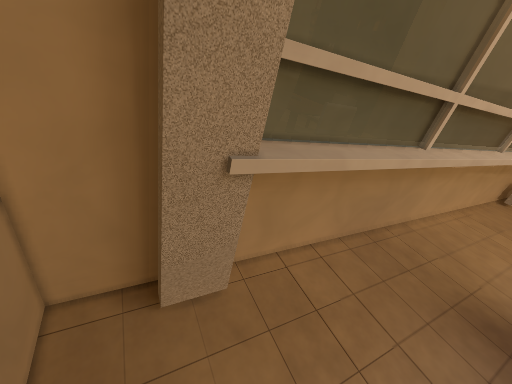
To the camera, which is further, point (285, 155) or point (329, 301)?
point (329, 301)

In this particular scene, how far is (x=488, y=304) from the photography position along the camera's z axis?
166.7cm

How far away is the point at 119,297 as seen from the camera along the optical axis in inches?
45.31

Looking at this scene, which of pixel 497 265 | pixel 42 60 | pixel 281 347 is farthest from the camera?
pixel 497 265

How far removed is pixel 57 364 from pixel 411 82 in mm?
2028

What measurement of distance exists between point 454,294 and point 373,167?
4.236 ft

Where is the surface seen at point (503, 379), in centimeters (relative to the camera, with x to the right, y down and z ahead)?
(129.9, 98.4, 121.4)

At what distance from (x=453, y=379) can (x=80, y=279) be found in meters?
1.871

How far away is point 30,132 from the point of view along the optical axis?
696 millimetres

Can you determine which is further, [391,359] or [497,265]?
[497,265]

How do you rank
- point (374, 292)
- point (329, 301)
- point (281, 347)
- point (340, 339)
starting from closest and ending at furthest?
point (281, 347) → point (340, 339) → point (329, 301) → point (374, 292)

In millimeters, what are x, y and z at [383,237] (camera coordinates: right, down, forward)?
(1169, 417, 2119)

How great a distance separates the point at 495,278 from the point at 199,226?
2539 millimetres

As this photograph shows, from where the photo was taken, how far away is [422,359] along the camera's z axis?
121.2 centimetres

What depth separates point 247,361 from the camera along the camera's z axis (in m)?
1.032

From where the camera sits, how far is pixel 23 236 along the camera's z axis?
0.845m

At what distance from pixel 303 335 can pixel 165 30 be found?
1.368 m

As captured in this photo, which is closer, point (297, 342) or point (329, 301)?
point (297, 342)

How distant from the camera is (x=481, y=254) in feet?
7.321

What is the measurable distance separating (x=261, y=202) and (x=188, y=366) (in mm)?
817

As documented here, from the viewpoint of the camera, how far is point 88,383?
2.819 feet

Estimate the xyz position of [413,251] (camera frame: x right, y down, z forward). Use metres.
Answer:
(1.384, 0.523, 2.031)

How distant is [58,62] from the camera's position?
0.642 meters
